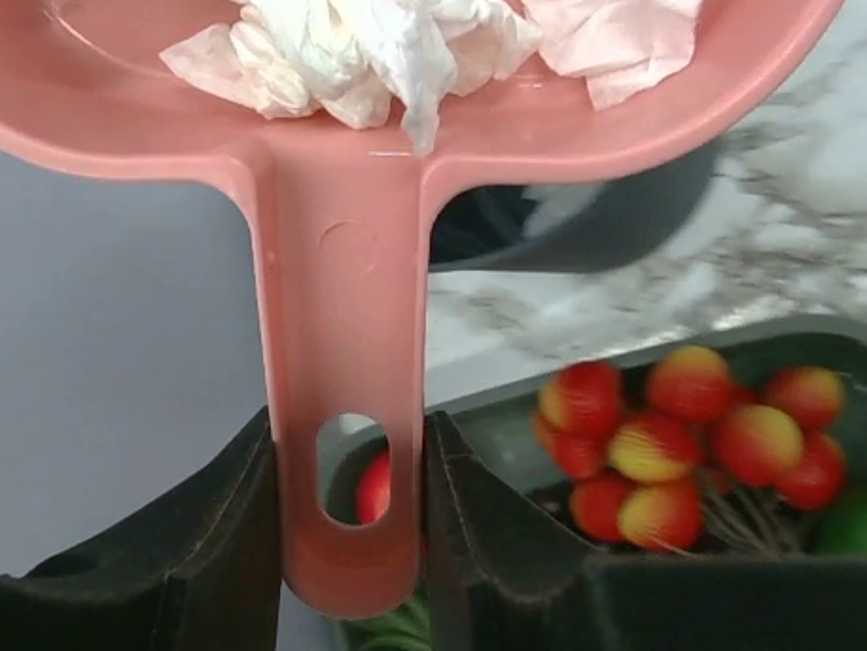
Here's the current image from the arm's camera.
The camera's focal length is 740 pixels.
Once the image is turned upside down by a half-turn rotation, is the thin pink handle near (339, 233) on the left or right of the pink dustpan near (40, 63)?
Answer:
left
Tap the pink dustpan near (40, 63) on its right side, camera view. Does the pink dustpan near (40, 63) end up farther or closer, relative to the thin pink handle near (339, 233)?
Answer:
farther
